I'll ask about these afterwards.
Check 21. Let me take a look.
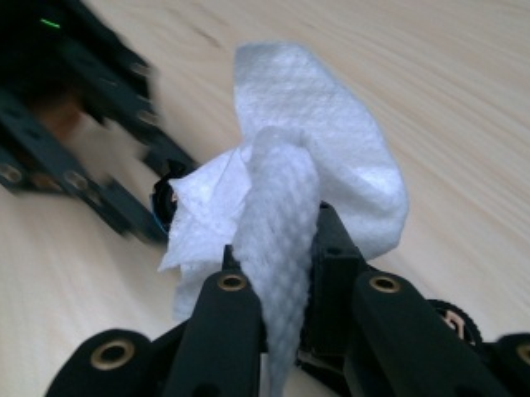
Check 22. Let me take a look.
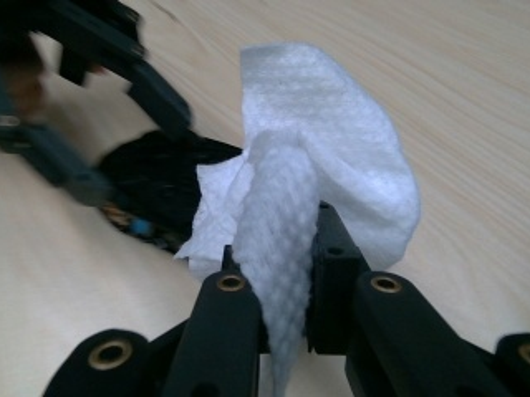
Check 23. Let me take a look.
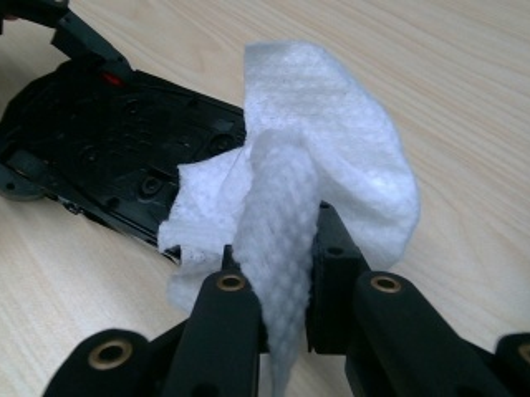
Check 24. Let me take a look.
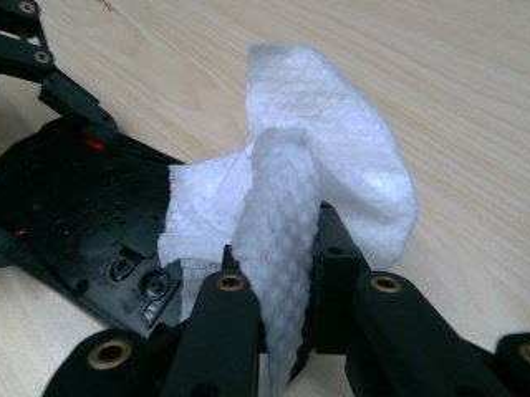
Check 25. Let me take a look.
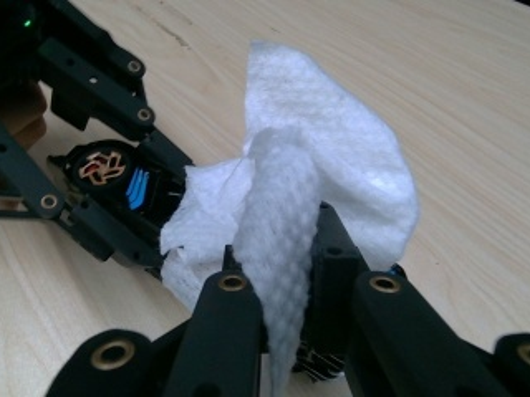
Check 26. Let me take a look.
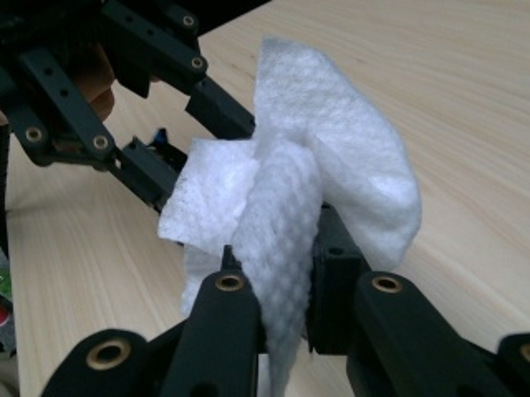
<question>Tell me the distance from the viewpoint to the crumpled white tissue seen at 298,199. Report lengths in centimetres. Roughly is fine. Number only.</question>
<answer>8</answer>
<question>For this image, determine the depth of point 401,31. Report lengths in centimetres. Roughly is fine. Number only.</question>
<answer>36</answer>
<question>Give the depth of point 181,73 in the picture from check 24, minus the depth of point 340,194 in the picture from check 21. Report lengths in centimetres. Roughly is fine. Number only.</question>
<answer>14</answer>
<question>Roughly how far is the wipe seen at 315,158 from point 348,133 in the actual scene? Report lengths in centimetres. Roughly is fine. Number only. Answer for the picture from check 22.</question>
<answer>1</answer>
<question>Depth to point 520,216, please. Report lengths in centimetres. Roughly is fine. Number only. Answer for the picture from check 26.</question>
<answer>20</answer>
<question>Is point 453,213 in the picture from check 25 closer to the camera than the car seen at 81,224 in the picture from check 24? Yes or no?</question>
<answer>no</answer>
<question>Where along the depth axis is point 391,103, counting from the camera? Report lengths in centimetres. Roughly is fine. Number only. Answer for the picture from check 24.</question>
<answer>22</answer>
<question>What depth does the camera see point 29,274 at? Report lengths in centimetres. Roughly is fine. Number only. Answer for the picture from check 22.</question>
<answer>18</answer>
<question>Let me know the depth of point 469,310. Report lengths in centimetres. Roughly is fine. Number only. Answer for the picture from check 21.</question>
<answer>17</answer>
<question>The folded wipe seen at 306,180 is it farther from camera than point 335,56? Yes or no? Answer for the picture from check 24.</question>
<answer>no</answer>
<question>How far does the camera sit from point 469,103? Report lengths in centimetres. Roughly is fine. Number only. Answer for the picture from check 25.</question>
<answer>28</answer>
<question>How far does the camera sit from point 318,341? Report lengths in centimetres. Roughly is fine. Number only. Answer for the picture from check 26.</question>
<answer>8</answer>
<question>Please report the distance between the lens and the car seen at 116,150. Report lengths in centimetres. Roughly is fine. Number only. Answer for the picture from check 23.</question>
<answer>14</answer>
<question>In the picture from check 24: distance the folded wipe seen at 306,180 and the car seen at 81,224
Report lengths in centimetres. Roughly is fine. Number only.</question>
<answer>9</answer>
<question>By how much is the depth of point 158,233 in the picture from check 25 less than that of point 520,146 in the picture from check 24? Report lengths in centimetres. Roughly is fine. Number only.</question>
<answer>6</answer>
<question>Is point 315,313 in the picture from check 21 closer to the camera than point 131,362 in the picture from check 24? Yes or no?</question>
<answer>no</answer>
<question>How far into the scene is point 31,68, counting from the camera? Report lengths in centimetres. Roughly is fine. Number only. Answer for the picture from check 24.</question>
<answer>15</answer>
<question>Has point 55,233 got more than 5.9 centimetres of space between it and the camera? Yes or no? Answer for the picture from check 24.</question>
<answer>yes</answer>
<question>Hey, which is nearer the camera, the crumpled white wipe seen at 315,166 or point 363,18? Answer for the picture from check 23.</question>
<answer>crumpled white wipe seen at 315,166</answer>
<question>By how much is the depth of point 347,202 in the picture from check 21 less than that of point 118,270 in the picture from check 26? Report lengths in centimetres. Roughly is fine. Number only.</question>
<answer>13</answer>
